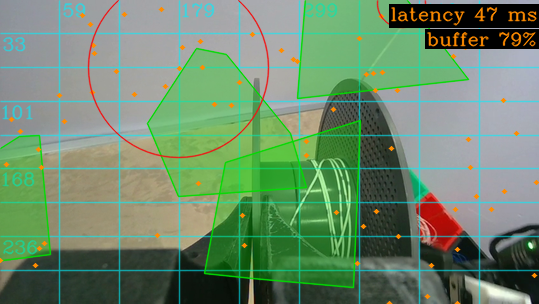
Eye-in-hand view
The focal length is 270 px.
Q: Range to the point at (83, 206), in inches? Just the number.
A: 19.8
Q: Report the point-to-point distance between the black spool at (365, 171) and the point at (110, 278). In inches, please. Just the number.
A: 5.4
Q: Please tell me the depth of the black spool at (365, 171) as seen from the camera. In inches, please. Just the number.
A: 5.9
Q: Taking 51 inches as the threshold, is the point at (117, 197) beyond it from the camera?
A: Nope
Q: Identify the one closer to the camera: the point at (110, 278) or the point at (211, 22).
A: point at (110, 278)
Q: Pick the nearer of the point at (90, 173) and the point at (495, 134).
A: point at (90, 173)
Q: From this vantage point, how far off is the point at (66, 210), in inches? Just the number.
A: 19.2
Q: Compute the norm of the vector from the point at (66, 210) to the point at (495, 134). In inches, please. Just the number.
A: 37.2
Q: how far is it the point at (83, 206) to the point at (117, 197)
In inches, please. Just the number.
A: 2.2
